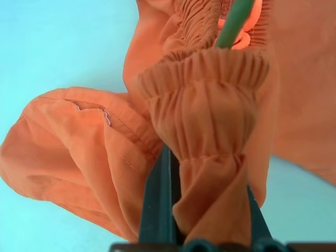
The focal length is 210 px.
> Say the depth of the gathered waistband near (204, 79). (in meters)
0.060 m
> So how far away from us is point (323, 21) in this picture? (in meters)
0.153 m
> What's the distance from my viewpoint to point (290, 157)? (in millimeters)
177 mm
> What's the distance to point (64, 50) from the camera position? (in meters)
0.257 m
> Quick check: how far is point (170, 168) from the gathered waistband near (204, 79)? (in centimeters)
3.1 cm
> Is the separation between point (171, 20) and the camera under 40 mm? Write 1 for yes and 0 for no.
0
